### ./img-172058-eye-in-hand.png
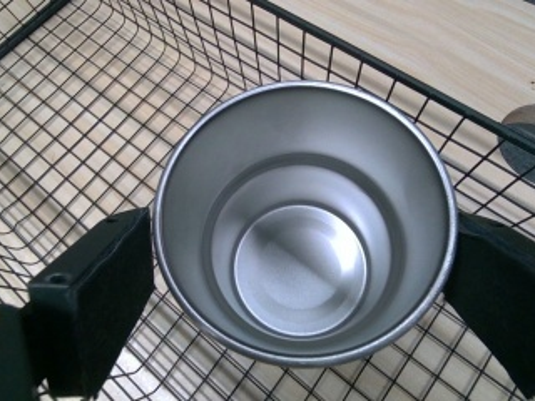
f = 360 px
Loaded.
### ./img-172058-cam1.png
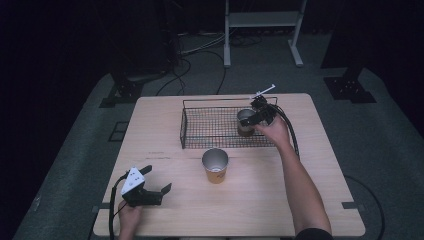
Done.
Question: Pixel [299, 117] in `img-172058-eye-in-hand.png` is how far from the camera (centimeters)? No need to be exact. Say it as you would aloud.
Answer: Ten centimetres

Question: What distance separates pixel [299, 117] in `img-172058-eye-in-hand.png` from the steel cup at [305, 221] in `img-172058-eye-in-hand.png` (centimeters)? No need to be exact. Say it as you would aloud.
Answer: Four centimetres

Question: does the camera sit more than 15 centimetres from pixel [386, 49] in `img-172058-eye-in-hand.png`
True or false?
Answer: True

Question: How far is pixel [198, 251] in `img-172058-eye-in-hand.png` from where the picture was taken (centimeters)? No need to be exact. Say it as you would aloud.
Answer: Ten centimetres

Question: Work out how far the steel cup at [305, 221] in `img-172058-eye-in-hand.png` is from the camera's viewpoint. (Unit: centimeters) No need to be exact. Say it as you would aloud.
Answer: Twelve centimetres

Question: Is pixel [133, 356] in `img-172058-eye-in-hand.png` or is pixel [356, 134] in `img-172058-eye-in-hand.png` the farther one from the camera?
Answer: Pixel [133, 356] in `img-172058-eye-in-hand.png`

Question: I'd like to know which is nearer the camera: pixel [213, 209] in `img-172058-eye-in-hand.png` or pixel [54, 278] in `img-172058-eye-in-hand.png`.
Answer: Pixel [54, 278] in `img-172058-eye-in-hand.png`

